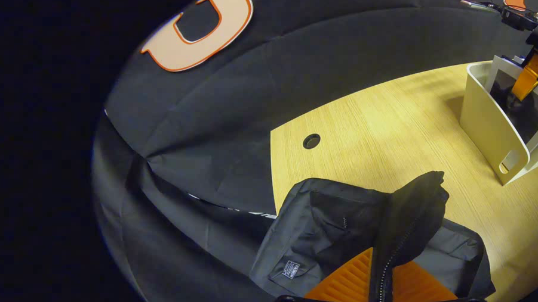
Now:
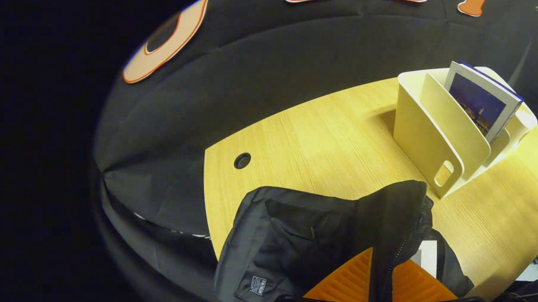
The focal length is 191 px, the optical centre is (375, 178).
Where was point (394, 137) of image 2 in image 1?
[461, 123]
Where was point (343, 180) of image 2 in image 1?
[413, 163]
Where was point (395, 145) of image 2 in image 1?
[462, 131]
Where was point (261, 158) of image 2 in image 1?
[330, 138]
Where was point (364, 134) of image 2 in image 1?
[432, 119]
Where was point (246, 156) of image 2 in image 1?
[315, 137]
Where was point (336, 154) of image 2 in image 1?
[407, 137]
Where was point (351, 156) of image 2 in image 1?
[422, 140]
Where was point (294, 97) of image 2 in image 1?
[361, 82]
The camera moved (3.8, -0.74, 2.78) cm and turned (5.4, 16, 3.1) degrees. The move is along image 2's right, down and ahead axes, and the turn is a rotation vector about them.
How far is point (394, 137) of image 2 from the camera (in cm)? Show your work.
Same point in image 1: (461, 123)
Lens distortion: too large to triangulate
Depth ≈ 50.7 cm
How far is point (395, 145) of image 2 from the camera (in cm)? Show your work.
Same point in image 1: (462, 131)
Lens distortion: too large to triangulate
Depth ≈ 50.2 cm
